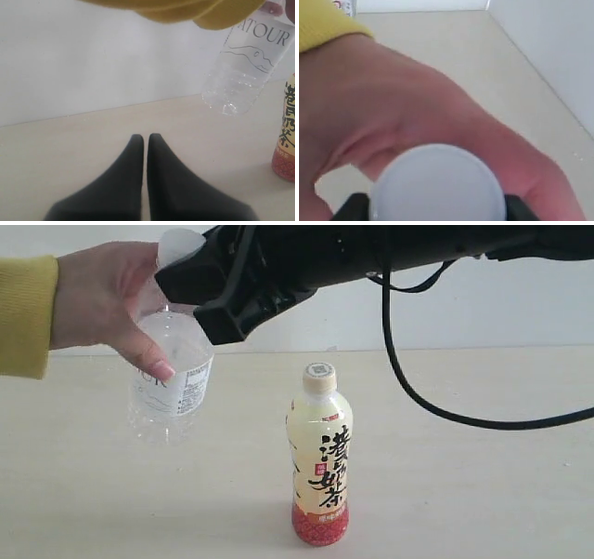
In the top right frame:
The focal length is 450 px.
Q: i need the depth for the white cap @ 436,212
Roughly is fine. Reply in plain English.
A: Estimated at 4 inches.
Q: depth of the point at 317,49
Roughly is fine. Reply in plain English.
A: About 6 inches from the camera.
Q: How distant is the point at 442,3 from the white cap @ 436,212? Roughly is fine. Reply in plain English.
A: Roughly 34 inches in a straight line.
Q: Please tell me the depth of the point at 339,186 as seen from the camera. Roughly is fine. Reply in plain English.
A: I'd estimate 21 inches.
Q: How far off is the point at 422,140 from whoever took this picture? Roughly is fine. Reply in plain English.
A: Looks like 6 inches.
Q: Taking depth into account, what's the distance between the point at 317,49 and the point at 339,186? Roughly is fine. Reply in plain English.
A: Close to 16 inches.
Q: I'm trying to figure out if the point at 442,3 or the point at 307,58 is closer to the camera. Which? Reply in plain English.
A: The point at 307,58 is the nearer one.
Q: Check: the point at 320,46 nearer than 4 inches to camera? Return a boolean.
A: false
